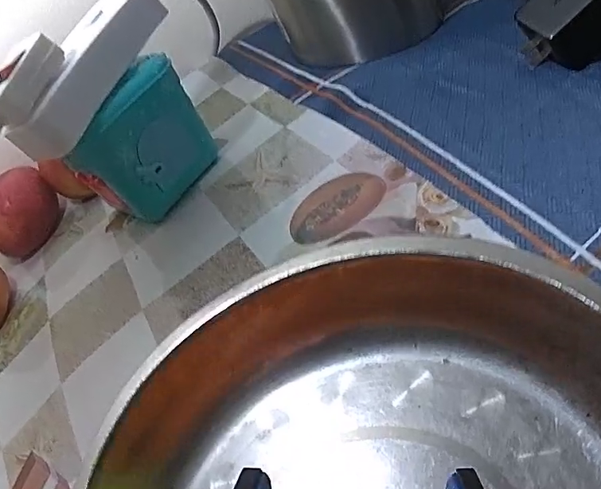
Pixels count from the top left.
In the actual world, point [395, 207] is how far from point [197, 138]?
Best guess: 14.4 cm.
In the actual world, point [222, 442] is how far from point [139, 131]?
Best guess: 18.2 cm.
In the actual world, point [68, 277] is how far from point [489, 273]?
Best guess: 27.8 cm.
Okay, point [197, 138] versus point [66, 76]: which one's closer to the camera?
Closer: point [66, 76]
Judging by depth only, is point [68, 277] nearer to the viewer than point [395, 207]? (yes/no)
no
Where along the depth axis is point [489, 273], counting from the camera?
Point [489, 273] sits about 15.3 cm away.
